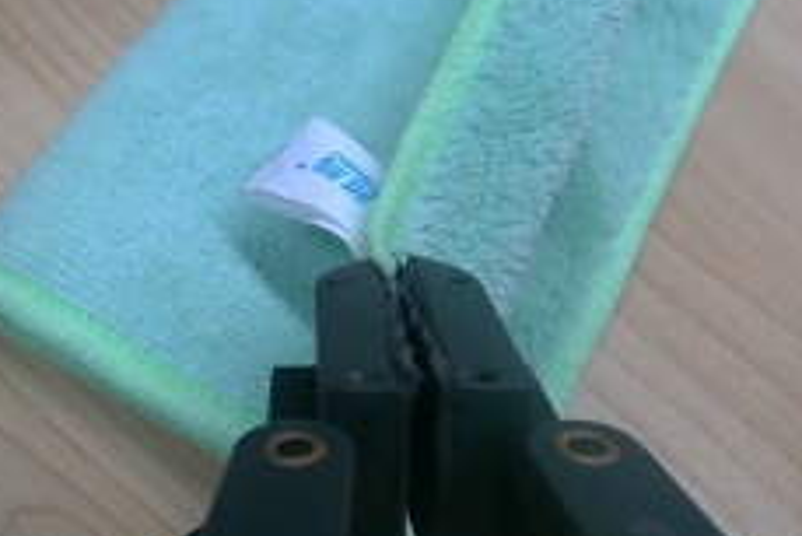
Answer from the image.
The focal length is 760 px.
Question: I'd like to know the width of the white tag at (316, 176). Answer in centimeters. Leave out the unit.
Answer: 2.1

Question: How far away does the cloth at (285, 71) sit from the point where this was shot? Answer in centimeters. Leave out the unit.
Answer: 17.6

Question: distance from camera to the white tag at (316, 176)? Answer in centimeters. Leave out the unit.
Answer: 14.2

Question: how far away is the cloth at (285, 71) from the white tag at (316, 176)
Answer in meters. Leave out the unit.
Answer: 0.045

